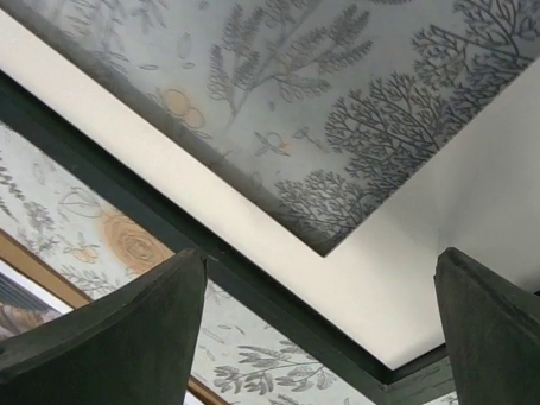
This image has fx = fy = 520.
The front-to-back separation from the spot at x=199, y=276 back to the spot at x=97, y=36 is 2.5 centimetres.
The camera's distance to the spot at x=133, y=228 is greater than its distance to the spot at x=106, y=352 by 14.6 centimetres.
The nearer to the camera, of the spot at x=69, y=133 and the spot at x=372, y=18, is the spot at x=372, y=18.
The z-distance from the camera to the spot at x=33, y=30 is 18.6 centimetres.
